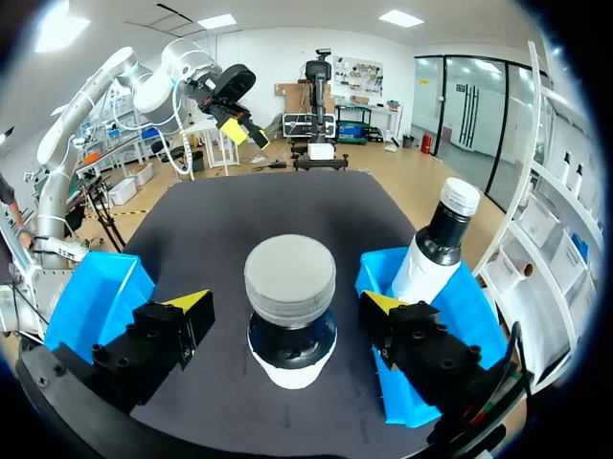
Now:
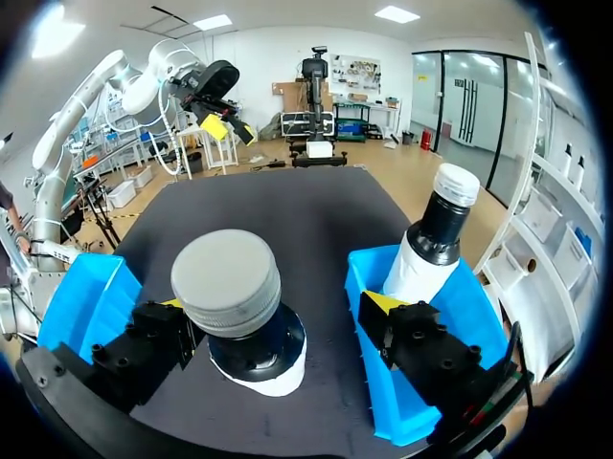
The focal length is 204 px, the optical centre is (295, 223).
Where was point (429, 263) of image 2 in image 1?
[435, 263]
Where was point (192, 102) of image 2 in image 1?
[212, 105]
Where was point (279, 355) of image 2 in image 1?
[317, 343]
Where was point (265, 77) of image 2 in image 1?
[268, 78]
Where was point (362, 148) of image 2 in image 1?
[363, 151]
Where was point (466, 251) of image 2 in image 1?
[466, 254]
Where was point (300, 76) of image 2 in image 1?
[303, 77]
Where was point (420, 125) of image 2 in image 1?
[421, 129]
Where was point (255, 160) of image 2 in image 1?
[256, 160]
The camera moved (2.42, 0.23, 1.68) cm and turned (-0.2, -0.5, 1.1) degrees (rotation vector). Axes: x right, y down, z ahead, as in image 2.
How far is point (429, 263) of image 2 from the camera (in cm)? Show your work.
Match in image 1: (435, 263)
Lens distortion: too large to triangulate
Estimated depth: about 14.1 cm
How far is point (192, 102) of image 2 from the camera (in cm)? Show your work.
Match in image 1: (212, 105)
Lens distortion: too large to triangulate
Estimated depth: about 24.1 cm
